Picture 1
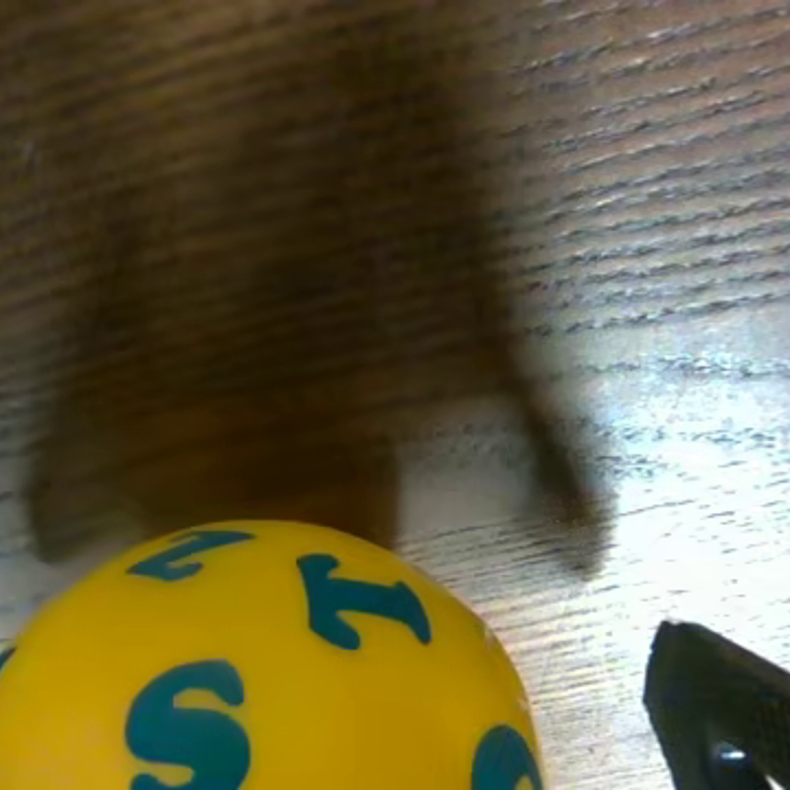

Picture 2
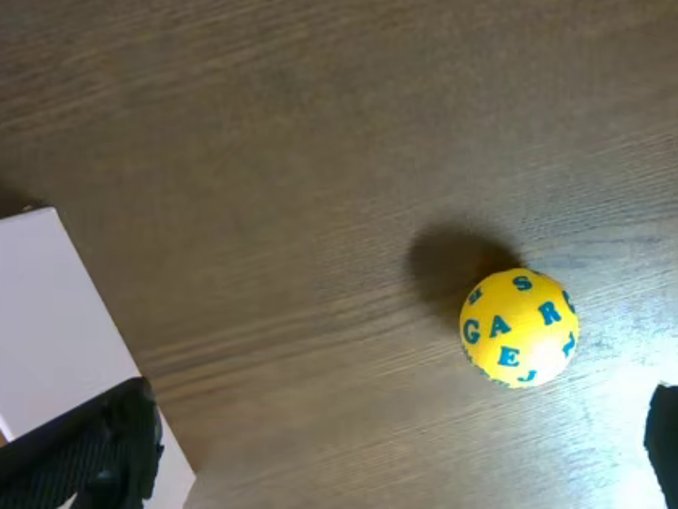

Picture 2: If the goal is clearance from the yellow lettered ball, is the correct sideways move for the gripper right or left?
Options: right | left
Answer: left
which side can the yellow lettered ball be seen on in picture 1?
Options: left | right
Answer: left
